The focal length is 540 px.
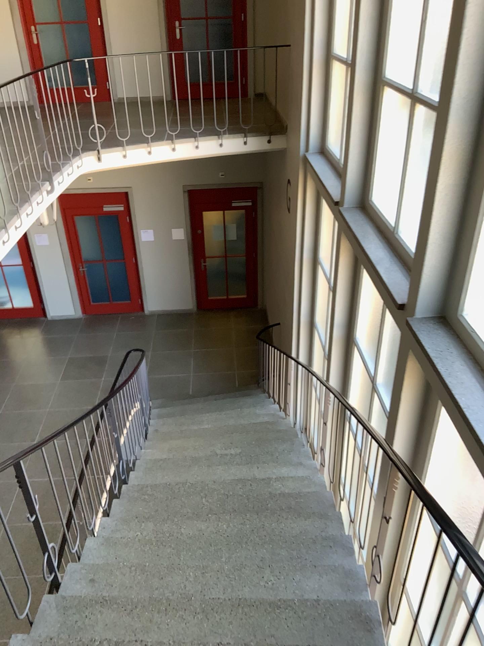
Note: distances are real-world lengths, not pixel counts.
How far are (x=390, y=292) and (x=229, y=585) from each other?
5.89 ft

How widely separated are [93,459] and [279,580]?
1419 mm

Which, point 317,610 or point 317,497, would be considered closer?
point 317,610

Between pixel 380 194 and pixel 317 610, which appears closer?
pixel 317 610

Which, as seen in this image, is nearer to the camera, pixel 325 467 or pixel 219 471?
pixel 325 467

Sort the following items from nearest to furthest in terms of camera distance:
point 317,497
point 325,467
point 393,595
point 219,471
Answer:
point 393,595
point 317,497
point 325,467
point 219,471

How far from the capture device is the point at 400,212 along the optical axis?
334 centimetres

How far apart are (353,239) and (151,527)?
2432 millimetres

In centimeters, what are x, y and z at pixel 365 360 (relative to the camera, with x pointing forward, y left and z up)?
(425, -98, -35)

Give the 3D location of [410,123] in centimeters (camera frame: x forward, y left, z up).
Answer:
(316, -100, 113)

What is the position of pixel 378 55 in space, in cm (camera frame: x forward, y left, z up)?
(369, -94, 178)

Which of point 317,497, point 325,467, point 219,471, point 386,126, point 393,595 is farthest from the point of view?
point 219,471

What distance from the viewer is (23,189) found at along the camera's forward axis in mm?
4293

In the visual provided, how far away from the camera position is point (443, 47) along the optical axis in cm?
239

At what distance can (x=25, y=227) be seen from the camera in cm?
441

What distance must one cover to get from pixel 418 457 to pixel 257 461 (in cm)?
199

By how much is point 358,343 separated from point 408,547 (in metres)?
2.24

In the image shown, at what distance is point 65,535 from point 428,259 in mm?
2404

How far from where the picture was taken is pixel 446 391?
2.30 meters

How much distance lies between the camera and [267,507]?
3.78 meters

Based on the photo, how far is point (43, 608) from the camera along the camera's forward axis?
99.1 inches

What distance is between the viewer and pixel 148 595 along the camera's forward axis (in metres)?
2.70

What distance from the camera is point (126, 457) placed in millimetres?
4652
